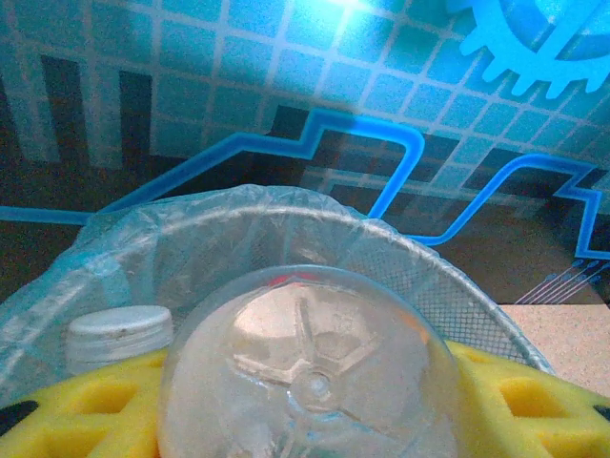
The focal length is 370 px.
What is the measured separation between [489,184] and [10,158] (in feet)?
1.42

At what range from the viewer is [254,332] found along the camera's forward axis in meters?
0.07

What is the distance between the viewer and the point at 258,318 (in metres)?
0.07

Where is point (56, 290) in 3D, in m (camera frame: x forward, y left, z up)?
(0.141, 0.095, -0.024)

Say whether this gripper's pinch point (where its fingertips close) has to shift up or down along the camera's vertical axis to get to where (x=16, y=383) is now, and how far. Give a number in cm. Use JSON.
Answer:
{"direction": "down", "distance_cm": 2.0}

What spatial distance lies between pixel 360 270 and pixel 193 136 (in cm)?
16.2

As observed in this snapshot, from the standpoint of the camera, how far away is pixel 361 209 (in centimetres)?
38.7

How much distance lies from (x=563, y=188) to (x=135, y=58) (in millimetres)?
453

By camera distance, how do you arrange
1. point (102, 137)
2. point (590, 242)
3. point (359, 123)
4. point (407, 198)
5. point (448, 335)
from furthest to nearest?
point (590, 242) > point (407, 198) > point (359, 123) > point (102, 137) > point (448, 335)

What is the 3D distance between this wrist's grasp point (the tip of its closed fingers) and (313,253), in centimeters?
14.5

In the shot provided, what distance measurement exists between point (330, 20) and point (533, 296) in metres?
0.62

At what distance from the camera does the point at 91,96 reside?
24.7 cm

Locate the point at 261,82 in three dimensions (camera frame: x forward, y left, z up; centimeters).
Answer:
(26.2, 3.1, 10.3)

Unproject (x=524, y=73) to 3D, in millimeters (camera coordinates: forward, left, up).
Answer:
(297, -178, 125)

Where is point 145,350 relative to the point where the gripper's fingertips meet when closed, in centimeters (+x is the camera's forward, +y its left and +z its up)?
(5.1, 6.4, -1.4)

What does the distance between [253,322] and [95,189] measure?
0.29 metres

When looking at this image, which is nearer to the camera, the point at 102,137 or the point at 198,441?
the point at 198,441

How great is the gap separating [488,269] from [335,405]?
21.55 inches

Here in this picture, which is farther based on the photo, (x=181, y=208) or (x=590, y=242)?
(x=590, y=242)

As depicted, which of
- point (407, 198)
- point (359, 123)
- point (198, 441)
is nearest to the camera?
point (198, 441)

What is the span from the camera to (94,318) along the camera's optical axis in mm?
148

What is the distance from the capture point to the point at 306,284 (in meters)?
0.07

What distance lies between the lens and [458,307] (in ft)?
0.73

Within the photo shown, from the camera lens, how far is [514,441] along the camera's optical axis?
0.177ft

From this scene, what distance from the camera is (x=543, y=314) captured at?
0.67 meters

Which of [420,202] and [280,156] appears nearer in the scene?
[280,156]

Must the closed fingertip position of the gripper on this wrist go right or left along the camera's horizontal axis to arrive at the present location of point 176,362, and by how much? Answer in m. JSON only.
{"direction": "left", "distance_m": 0.024}
